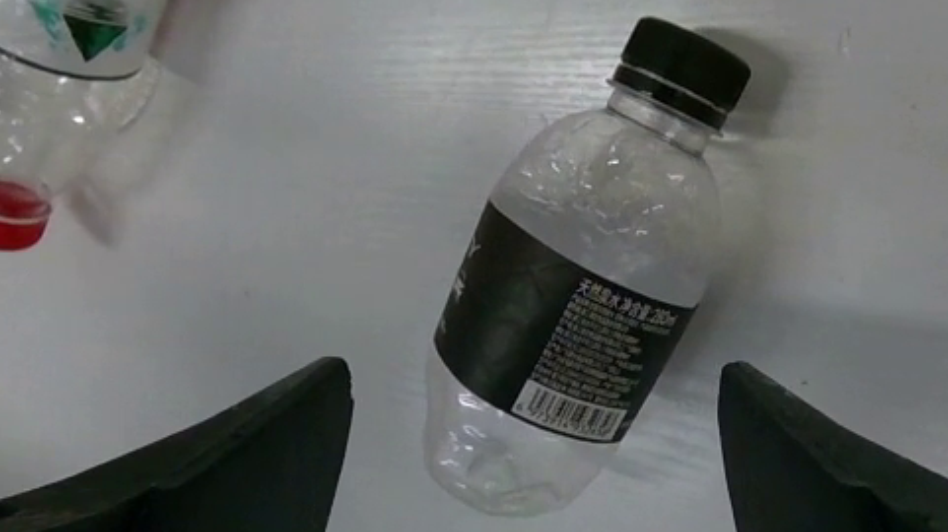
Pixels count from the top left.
Q1. Check the distance from my fingertips to the red cap. Roughly is fine. Tell me briefly.
A1. About 29 centimetres from the red cap.

